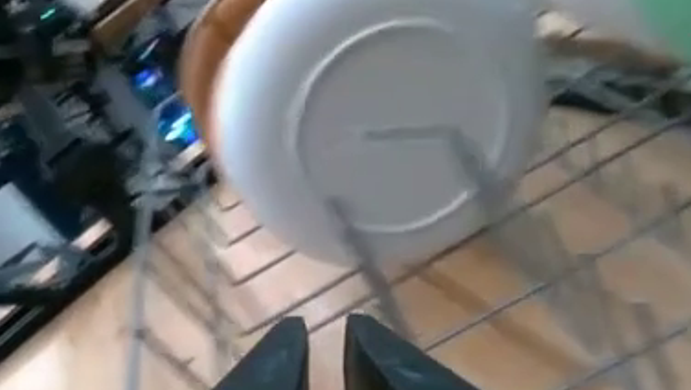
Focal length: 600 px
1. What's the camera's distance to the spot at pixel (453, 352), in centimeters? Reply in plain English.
The estimated depth of the spot at pixel (453, 352) from the camera is 37.4 cm.
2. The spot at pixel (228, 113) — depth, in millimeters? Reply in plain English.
The spot at pixel (228, 113) appears at a camera distance of 343 mm.
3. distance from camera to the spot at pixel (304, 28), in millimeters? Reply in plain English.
The spot at pixel (304, 28) appears at a camera distance of 314 mm.
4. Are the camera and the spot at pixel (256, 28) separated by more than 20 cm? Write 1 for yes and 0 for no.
1
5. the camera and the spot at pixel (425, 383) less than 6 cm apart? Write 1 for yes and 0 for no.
0
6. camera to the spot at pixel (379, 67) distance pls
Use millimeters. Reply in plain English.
From the lens, the spot at pixel (379, 67) is about 330 mm away.
